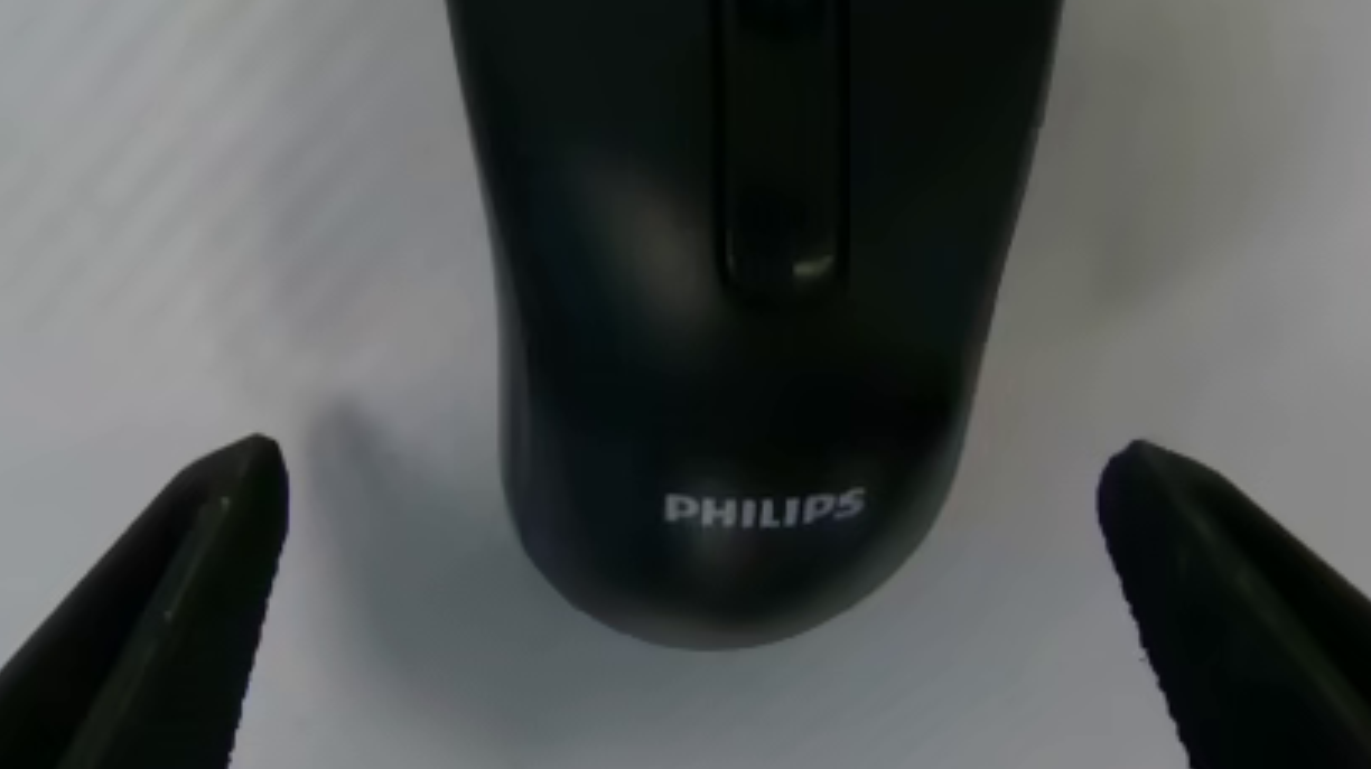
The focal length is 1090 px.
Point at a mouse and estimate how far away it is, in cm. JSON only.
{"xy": [751, 78], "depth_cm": 8.6}
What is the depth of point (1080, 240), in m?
0.14
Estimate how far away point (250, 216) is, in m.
0.13
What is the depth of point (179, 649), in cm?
9.2
